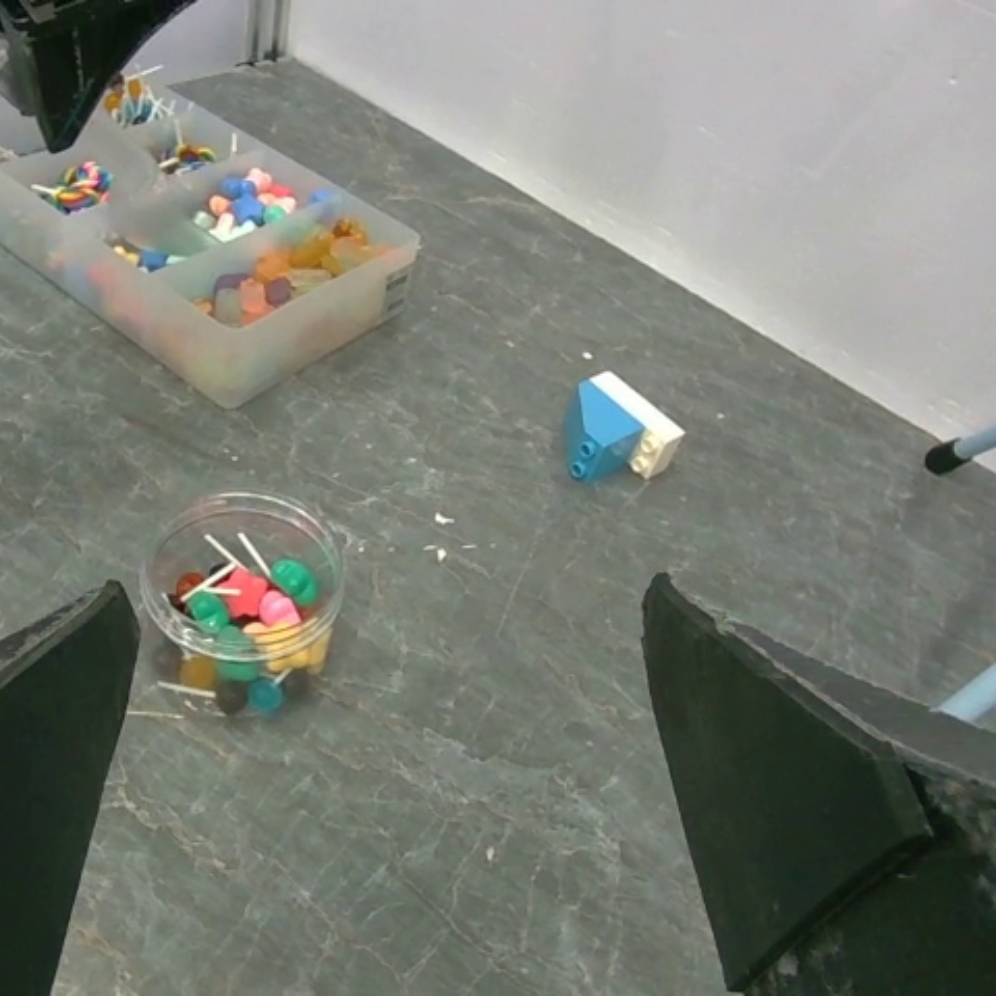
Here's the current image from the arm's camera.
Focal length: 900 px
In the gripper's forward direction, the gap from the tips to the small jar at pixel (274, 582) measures 6 in.
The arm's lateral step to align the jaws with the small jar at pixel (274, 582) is 2 in to the left.
